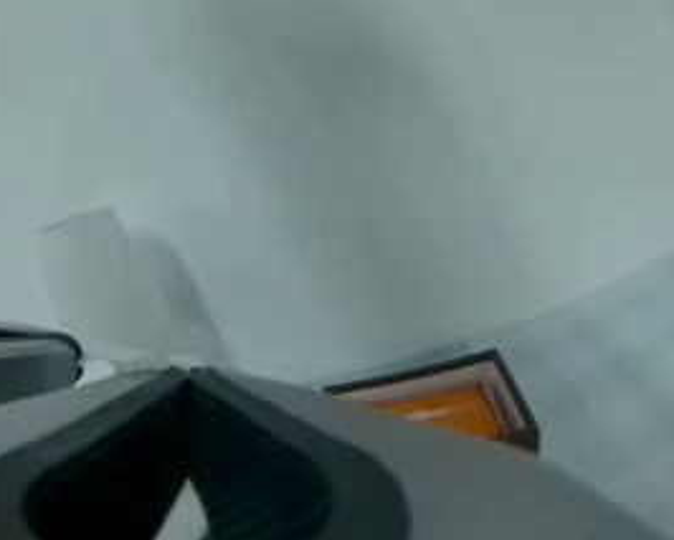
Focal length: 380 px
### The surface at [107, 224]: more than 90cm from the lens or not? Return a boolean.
False

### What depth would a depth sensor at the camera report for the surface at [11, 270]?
54.7cm.

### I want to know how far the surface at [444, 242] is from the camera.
57.3cm.

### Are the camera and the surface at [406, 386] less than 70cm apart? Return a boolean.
True

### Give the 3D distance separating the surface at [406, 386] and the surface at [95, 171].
52.6cm.

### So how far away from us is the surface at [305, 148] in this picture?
51.0cm.

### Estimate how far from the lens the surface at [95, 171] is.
49.3cm.

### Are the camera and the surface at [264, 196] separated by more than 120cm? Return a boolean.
False

